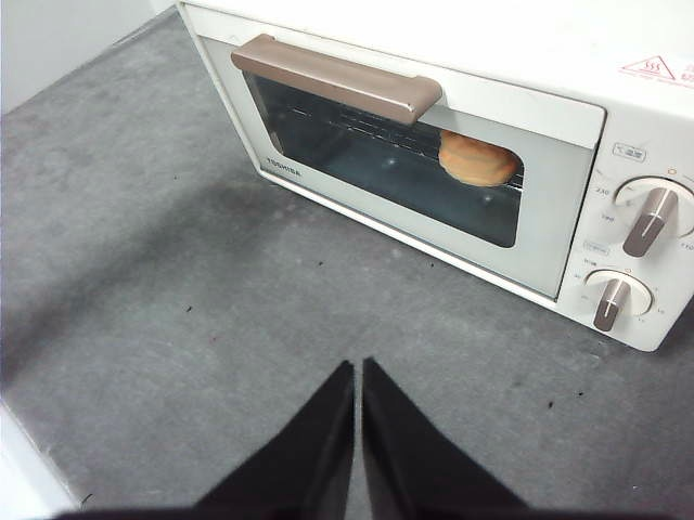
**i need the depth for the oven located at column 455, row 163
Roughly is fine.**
31 centimeters

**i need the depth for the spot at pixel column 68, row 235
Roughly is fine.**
53 centimeters

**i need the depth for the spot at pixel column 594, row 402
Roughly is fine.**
33 centimeters

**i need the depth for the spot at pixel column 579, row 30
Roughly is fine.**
23 centimeters

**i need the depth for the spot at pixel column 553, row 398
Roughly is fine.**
34 centimeters

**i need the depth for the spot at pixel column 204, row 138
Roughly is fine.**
59 centimeters

